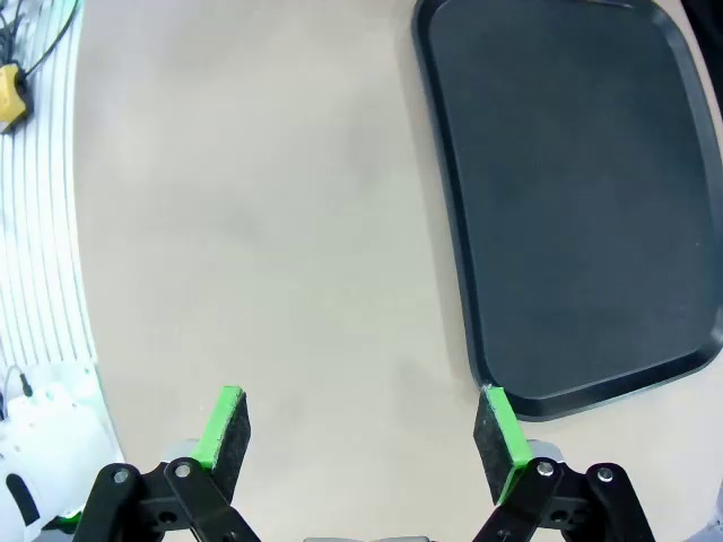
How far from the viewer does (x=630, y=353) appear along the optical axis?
0.907 ft

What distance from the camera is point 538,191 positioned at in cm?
27.0

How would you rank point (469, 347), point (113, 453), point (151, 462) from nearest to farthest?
1. point (469, 347)
2. point (151, 462)
3. point (113, 453)

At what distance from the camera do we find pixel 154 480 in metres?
0.08

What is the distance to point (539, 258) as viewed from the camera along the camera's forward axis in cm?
27.4

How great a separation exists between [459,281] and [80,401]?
0.49 meters

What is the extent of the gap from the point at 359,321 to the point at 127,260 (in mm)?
191

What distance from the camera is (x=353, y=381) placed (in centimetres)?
28.9

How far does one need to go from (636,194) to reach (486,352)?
0.575 feet

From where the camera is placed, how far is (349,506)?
29.8cm

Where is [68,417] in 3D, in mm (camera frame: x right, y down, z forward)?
(-373, 173, 400)

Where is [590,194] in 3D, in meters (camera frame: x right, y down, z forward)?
(0.170, -0.064, 0.269)

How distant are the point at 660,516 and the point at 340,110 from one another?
493 mm

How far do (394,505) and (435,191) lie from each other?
0.25 metres

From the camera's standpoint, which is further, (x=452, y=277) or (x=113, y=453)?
(x=113, y=453)

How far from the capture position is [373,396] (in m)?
0.29

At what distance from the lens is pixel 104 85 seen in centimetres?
27.6

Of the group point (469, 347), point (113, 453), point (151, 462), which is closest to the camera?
point (469, 347)

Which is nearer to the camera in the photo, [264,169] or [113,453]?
[264,169]

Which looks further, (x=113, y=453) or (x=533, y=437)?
(x=113, y=453)

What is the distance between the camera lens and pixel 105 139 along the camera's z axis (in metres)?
0.28

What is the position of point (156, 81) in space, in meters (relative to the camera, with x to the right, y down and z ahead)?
(-0.168, -0.162, 0.275)

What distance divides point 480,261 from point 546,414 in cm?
12.7
